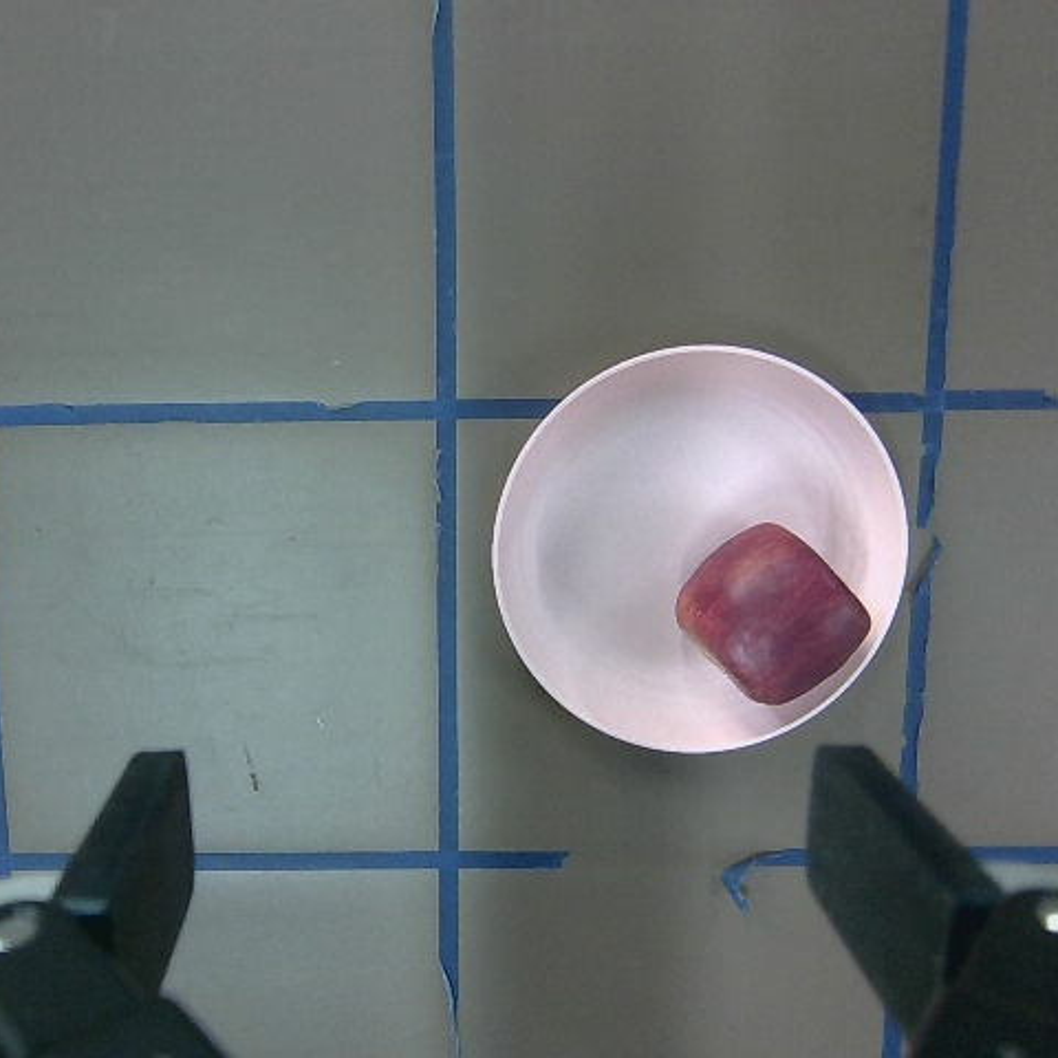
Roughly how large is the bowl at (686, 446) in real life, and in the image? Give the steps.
Physical size ~ 19.6 cm
Opposite edges: (492, 549), (907, 549)
Apparent size = 907 - 492 = 415 px
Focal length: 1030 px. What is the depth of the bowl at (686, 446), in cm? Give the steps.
Depth = focal length * physical size / apparent size = 1030 * 19.6 / 415 = 48.6 cm
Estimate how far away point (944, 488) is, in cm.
51.1
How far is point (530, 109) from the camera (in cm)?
49.0
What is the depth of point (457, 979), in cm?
55.6
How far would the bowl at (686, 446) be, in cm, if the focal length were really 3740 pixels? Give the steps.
Depth = focal length * physical size / apparent size = 3740 * 19.6 / 415 = 176.6 cm
